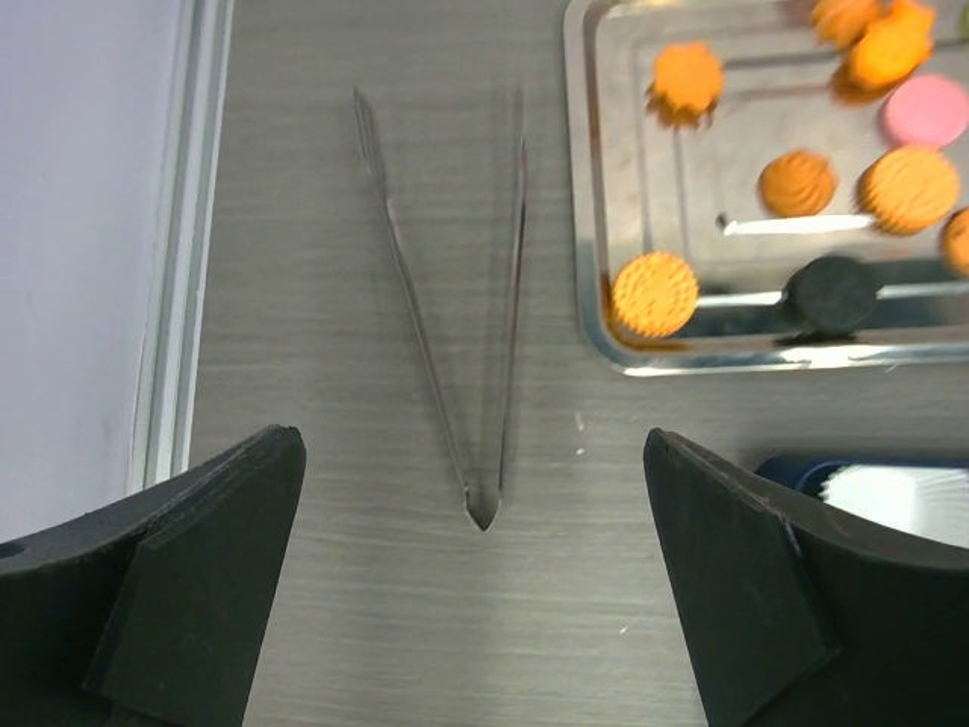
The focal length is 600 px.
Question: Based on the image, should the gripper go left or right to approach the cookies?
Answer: right

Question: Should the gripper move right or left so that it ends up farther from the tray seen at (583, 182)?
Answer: left

